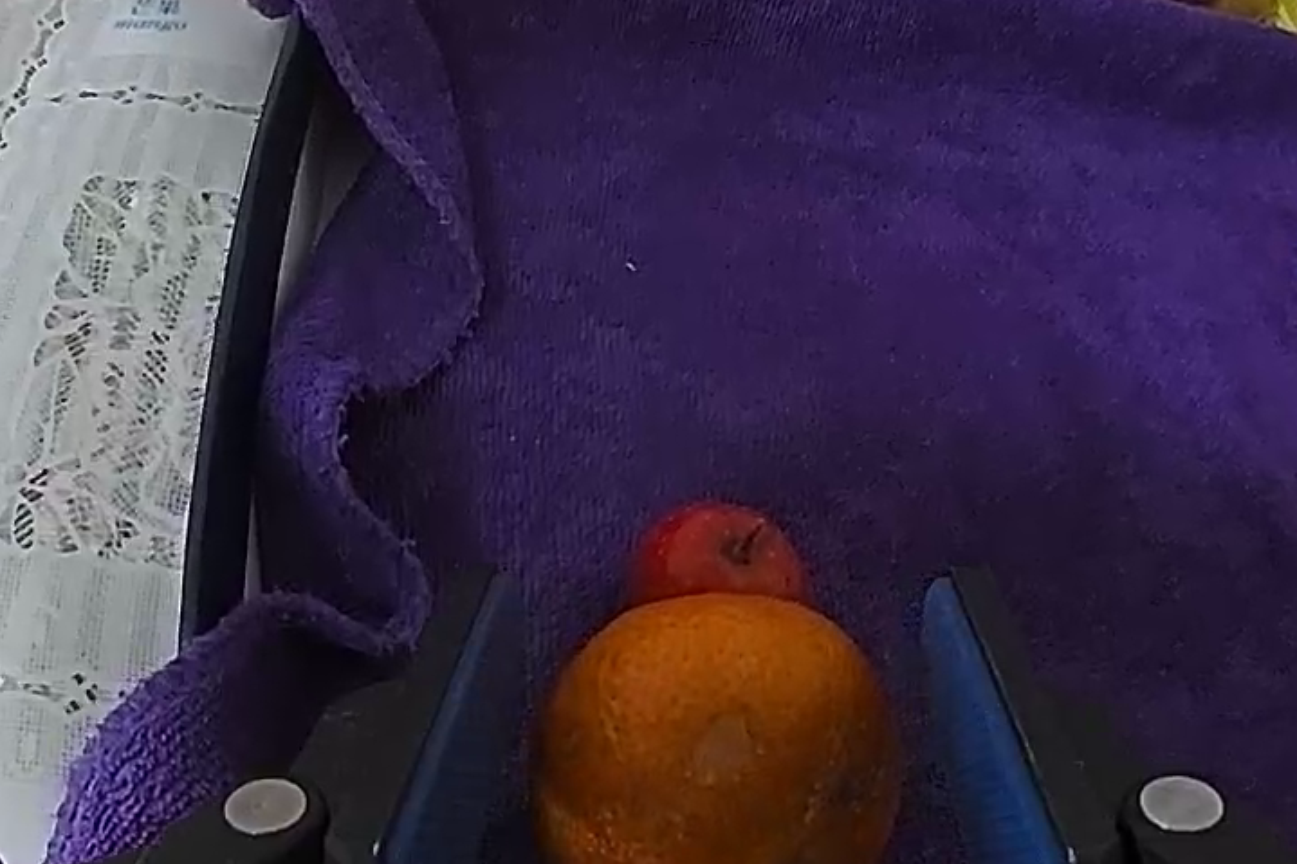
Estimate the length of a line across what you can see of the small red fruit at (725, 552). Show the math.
Physical span ≈ 2.2 cm
Edges: (634, 555), (798, 551)
Span in pixels = √((798 - 634)² + (555 - 551)²) = 164 px
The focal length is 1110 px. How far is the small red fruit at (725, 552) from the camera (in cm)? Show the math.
Distance from the camera = focal length · physical span / span in pixels = 1110 · 2.2 / 164 = 14.9 cm
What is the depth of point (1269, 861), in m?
0.07
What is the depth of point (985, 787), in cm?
8.7
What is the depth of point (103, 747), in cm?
9.0
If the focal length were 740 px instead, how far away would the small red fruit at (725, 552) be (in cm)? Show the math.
Distance from the camera = focal length · physical span / span in pixels = 740 · 2.2 / 164 = 9.9 cm
